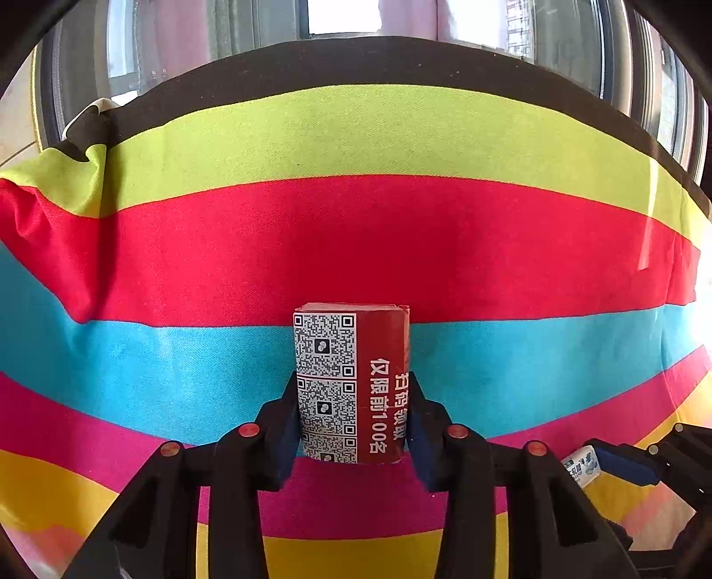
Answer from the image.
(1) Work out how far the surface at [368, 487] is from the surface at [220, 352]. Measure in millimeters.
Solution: 97 mm
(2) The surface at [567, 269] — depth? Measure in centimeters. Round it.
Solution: 11 cm
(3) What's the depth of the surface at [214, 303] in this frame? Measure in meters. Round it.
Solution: 0.12 m
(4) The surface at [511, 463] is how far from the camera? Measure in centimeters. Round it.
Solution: 6 cm
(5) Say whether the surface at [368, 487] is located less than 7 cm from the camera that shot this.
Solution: no
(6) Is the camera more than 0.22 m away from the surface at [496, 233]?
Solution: no
